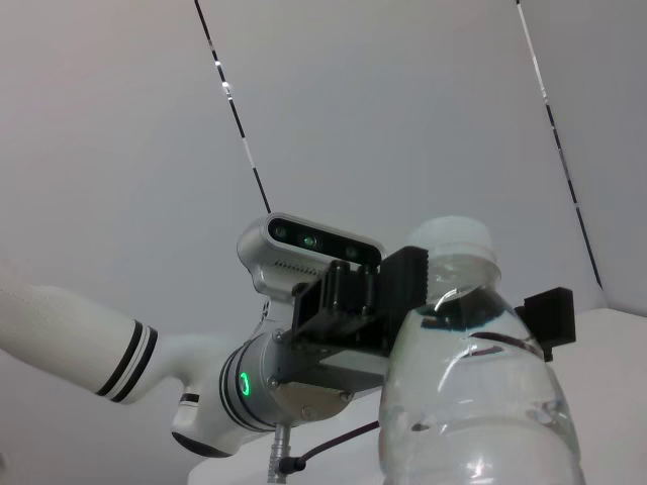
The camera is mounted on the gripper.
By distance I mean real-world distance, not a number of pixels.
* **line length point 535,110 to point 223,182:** 42.4 centimeters.
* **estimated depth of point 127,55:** 73.6 centimeters.
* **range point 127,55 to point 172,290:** 28.9 centimeters.
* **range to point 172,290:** 77.1 centimeters.
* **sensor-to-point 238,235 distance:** 78.0 centimeters.
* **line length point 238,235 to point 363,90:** 24.6 centimeters.
